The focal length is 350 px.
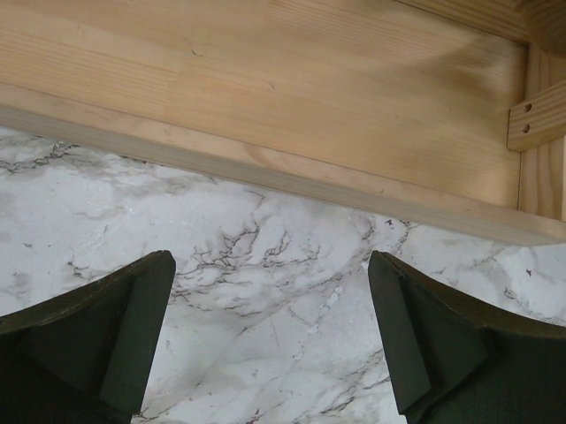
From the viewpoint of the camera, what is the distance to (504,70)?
0.362 meters

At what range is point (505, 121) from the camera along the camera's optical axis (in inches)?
13.88

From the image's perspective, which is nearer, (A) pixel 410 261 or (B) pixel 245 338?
(B) pixel 245 338

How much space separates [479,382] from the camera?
0.067 m

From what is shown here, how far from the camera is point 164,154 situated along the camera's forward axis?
26.0cm

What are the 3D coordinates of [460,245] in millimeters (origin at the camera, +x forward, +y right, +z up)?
(327, 165, -27)

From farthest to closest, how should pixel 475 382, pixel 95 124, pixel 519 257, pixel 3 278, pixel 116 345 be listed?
pixel 519 257, pixel 3 278, pixel 95 124, pixel 116 345, pixel 475 382

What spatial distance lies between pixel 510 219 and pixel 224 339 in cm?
25.1

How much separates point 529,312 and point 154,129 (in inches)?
14.58

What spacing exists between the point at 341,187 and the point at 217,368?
170 millimetres

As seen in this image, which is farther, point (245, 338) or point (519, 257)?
point (519, 257)

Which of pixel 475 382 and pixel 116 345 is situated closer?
pixel 475 382

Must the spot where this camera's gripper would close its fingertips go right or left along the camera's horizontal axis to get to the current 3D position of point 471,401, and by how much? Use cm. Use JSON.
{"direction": "right", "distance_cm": 4.5}

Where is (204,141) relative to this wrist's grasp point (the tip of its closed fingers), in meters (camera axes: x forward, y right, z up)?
(0.094, -0.050, 0.071)

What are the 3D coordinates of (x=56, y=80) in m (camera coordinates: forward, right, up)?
(0.275, -0.185, 0.109)

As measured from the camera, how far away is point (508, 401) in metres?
0.062

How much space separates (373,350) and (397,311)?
0.202 metres

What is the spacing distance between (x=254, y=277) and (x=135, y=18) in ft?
0.800

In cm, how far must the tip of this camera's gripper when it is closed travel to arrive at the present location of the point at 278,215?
15.0

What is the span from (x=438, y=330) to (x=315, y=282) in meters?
0.213

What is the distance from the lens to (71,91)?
0.276 m

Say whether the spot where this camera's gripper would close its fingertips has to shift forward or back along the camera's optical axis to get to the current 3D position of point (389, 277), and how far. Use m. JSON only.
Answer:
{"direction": "back", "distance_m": 0.026}

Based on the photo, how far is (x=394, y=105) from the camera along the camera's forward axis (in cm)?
33.1

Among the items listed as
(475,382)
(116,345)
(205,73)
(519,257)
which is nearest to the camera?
(475,382)

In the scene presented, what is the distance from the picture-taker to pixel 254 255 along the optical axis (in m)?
0.289

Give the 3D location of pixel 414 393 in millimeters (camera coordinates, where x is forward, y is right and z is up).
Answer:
(101, 38, -52)

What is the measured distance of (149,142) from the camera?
24.2cm
